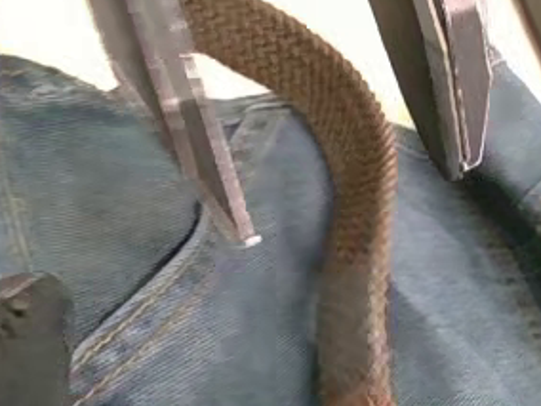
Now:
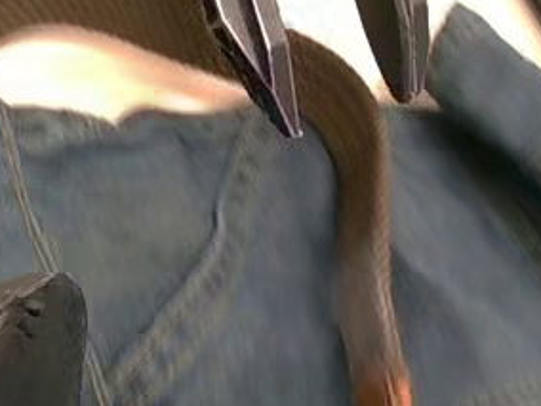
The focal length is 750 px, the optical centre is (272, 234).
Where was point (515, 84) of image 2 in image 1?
[522, 122]
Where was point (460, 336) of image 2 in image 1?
[436, 372]
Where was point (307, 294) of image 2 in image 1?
[285, 304]
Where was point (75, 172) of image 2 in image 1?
[55, 135]
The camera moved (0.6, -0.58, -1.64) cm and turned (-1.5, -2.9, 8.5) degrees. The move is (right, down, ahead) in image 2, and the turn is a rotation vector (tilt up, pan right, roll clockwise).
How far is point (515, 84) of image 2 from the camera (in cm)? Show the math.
Same point in image 1: (522, 122)
Lens distortion: small
With the camera's turn undone = (522, 122) rotated by (1.5, 2.9, -8.5) degrees = (545, 60)
Shift in x = 545 − 515 = 30 px
Pixels from centre = 545 − 272 = 273 px
Depth = (focal length × move right − pixels from centre × move ahead) / shift = (750 × 0.6 − 273 × (-1.64)) / 30 = (450 − (-447.72)) / 30 = 897.72 / 30 = 29.9 cm
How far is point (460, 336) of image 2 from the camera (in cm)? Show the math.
Same point in image 1: (436, 372)
Lens distortion: small
With the camera's turn undone = (436, 372) rotated by (1.5, 2.9, -8.5) degrees = (493, 325)
Shift in x = 493 − 460 = 33 px
Pixels from centre = 493 − 272 = 221 px
Depth = (focal length × move right − pixels from centre × move ahead) / shift = (750 × 0.6 − 221 × (-1.64)) / 33 = (450 − (-362.44)) / 33 = 812.44 / 33 = 24.6 cm
